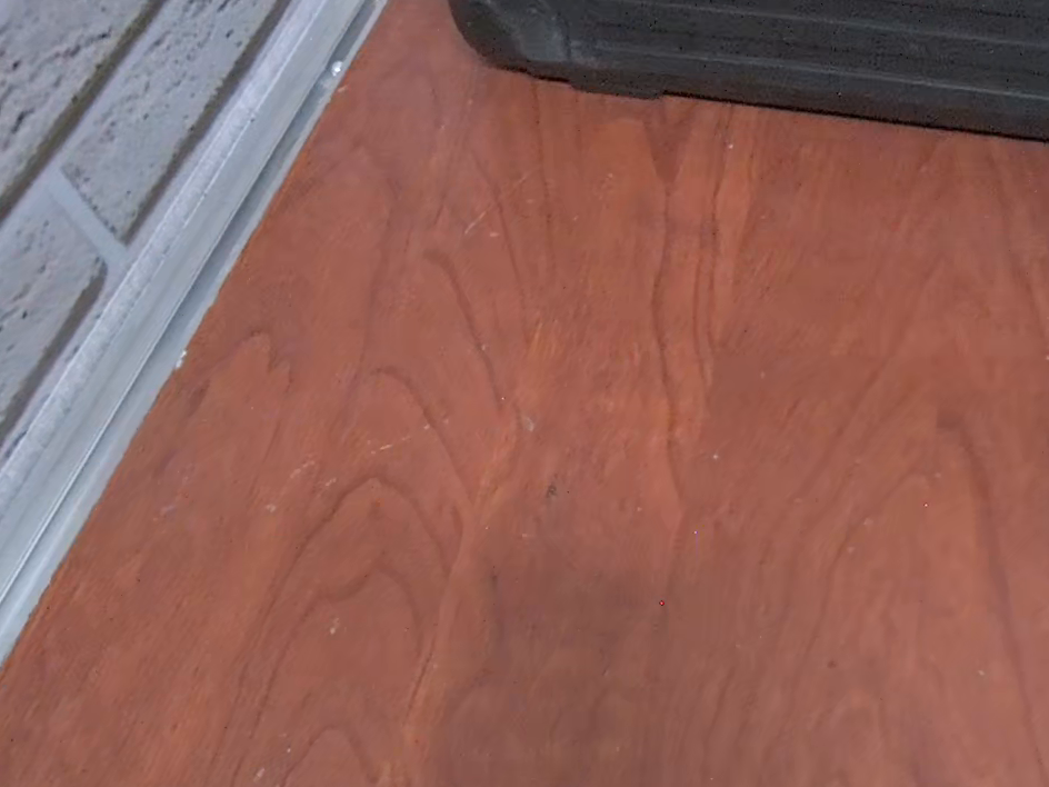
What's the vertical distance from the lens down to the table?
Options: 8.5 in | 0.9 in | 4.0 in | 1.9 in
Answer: 8.5 in
